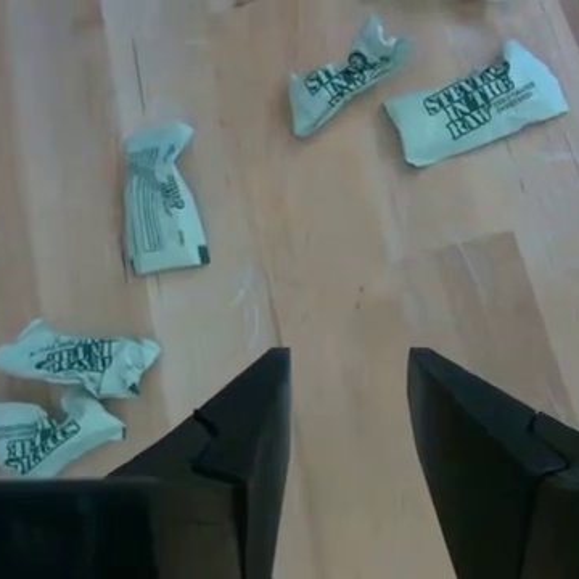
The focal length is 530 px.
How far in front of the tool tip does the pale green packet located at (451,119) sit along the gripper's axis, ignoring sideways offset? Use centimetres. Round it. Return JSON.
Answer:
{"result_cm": 10}
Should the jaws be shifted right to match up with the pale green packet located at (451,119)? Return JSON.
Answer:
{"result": true}
